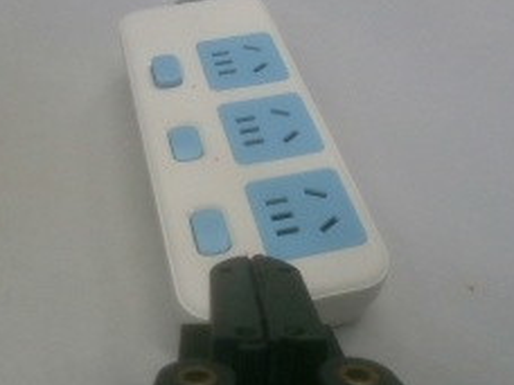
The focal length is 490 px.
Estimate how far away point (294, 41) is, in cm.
26.2
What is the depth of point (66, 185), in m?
0.214
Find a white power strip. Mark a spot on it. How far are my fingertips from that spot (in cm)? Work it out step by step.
Where the fingertips would meet: pixel (245, 291), depth ~ 11.2 cm
White power strip: pixel (255, 190), depth ~ 17.3 cm
Ahead = object depth - fingertip depth = 17.3 - 11.2 = 6.1 cm
Right of the fingertips ~ 0.9 cm
Down from the fingertips ~ -3.2 cm
Distance = sqrt(ahead**2 + right**2 + down**2) = sqrt(6.1**2 + 0.9**2 + (-3.2)**2) = 6.9 cm
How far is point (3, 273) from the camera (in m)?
0.192
